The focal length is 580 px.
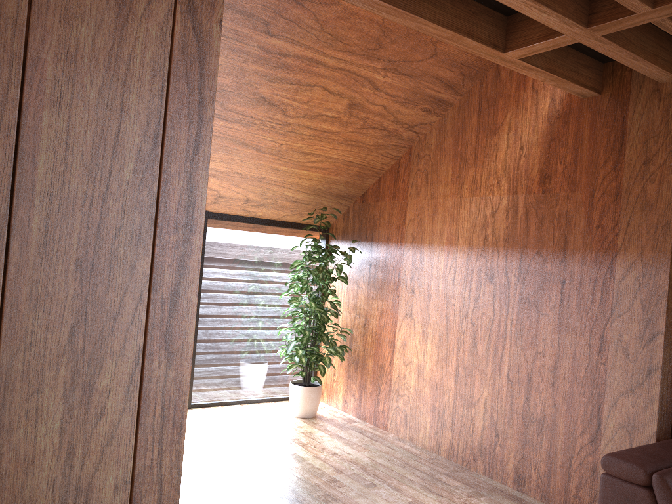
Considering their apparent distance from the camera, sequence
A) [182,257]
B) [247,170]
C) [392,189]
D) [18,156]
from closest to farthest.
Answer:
[18,156]
[182,257]
[247,170]
[392,189]

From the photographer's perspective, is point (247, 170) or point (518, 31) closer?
point (518, 31)

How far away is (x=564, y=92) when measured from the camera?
338cm

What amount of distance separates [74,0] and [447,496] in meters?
2.99

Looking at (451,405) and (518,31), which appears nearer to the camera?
(518,31)

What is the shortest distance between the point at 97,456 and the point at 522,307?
2.73m

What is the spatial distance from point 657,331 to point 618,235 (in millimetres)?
526

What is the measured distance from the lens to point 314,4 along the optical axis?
3.07 metres

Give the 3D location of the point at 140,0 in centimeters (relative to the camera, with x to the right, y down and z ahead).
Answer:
(-46, -58, 132)

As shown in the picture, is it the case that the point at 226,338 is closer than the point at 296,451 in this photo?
No

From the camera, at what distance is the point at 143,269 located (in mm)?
1347

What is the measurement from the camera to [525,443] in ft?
11.2

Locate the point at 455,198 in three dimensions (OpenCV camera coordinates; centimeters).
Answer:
(76, -39, 402)

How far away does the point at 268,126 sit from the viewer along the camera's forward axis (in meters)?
3.85

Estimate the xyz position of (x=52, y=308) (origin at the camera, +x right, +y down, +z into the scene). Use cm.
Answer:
(-62, 11, 124)

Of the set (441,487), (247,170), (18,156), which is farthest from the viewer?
(247,170)

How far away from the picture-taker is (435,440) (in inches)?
157

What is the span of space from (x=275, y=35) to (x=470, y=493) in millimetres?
2797

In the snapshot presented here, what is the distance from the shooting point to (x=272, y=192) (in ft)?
15.0

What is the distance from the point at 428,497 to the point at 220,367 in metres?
2.16

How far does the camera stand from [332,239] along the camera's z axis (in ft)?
17.1

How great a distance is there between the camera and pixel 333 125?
157 inches

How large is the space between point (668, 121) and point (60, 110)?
9.12 ft
